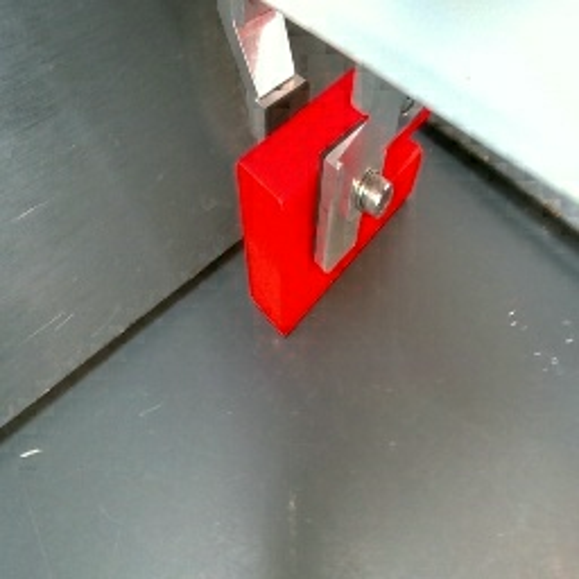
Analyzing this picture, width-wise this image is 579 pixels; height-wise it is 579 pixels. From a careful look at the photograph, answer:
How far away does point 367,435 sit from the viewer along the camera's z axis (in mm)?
144

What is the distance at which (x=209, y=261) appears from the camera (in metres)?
0.174

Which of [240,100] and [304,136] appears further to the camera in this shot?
[240,100]

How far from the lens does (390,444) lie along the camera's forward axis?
5.61 inches

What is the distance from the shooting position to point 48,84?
138 millimetres

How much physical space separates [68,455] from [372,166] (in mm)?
145

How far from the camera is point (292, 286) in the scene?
0.499ft

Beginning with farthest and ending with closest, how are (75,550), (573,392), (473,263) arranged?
(473,263)
(573,392)
(75,550)

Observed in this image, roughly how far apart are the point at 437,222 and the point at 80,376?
188 millimetres

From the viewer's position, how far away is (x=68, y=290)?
14.7 cm

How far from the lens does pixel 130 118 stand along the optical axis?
152 mm

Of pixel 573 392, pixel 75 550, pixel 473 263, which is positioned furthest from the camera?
pixel 473 263

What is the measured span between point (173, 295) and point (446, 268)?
0.454 feet

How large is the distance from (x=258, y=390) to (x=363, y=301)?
60 mm

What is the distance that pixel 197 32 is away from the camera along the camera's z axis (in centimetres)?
16.2

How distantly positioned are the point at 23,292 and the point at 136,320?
4.3cm

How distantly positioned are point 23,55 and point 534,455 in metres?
0.230

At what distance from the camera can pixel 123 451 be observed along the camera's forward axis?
0.468ft

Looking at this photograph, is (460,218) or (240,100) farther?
(460,218)

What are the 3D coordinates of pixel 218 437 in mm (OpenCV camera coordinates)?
(-26, 45, 145)

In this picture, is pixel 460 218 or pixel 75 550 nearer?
pixel 75 550

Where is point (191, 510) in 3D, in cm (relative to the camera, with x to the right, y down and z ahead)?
(-3.5, 6.2, 13.3)

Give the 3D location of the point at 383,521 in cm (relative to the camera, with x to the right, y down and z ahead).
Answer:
(3.7, 6.4, 13.0)
